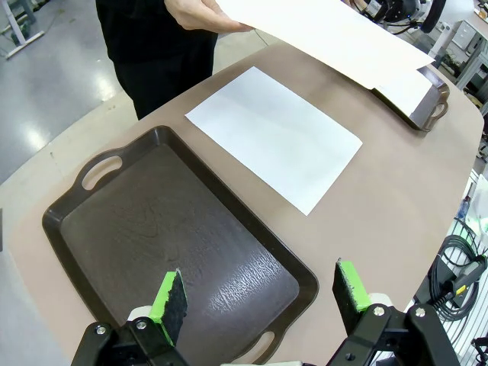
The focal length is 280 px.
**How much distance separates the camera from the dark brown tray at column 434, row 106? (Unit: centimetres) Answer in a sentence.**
Measured from the camera, the dark brown tray at column 434, row 106 is 59.9cm away.

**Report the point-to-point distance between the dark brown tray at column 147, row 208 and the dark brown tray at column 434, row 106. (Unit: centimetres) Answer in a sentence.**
The estimated distance from the dark brown tray at column 434, row 106 to the dark brown tray at column 147, row 208 is 73.9cm.

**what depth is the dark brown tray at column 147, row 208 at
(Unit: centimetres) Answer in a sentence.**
In camera coordinates, the dark brown tray at column 147, row 208 has a depth of 43.1cm.

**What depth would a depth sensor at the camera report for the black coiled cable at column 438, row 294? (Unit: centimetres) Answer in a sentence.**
The photo places the black coiled cable at column 438, row 294 at a depth of 52.7cm.

